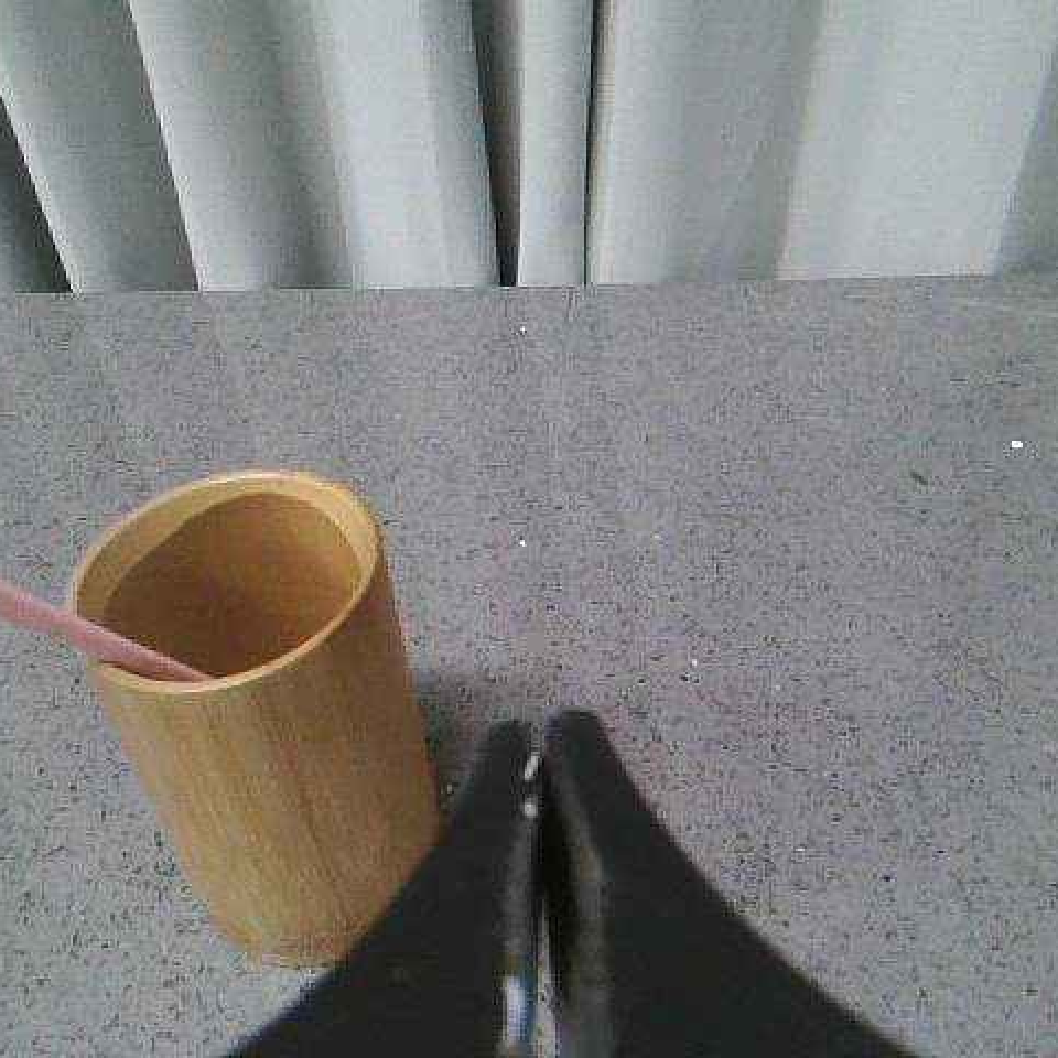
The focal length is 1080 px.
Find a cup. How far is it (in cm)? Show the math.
Position in the image: (283, 770)
Endpoints: (129, 757), (409, 678)
Size in pixels = √((409 − 129)² + (757 − 678)²) = 291 px
Actual size ≈ 7.2 cm
Depth = focal length × actual size ÷ size in pixels = 1080 × 7.2 ÷ 291 = 26.7 cm
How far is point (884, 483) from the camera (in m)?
0.487
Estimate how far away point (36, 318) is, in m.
0.655
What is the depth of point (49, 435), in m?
0.560
